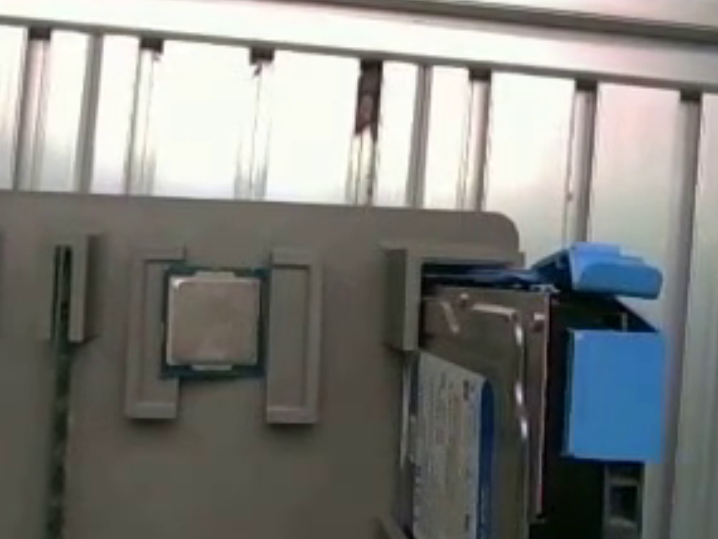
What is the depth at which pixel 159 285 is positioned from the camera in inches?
13.18

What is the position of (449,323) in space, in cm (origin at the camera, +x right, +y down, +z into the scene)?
(2.5, 1.5, 28.8)

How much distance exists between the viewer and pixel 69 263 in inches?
12.63

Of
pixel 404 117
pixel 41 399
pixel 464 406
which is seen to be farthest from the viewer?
pixel 404 117

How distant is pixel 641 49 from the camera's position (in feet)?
1.219

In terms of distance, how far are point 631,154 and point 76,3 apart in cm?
20.8

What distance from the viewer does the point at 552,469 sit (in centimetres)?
20.8

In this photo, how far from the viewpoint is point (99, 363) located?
1.111ft

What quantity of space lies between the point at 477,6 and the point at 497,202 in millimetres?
72

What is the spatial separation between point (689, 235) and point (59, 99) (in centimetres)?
23.4

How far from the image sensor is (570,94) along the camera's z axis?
36.9 cm

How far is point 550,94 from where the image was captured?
1.208ft

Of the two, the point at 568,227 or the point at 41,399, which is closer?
the point at 41,399

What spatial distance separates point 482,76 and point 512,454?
183 millimetres

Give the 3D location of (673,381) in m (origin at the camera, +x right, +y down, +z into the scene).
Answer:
(0.115, 0.041, 0.376)

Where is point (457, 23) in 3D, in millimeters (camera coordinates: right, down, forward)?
(35, -90, 364)

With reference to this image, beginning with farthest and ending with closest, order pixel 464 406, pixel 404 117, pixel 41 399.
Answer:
pixel 404 117 → pixel 41 399 → pixel 464 406

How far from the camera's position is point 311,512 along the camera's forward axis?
347 millimetres

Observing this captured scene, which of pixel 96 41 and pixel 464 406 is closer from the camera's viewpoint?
pixel 464 406

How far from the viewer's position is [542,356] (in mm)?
211

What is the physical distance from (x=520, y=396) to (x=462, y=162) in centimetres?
16.0

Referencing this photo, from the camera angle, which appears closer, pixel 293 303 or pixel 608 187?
pixel 293 303

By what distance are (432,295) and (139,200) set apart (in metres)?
0.107
